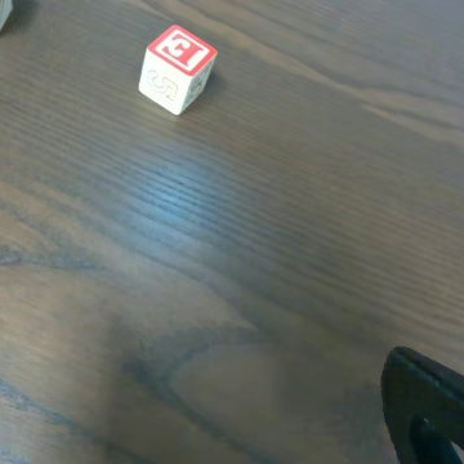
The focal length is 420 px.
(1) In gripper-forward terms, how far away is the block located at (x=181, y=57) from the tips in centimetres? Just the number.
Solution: 16.7
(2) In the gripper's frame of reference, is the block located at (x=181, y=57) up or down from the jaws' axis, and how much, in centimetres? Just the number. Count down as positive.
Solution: -6.3
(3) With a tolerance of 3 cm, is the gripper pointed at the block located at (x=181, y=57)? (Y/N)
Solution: N
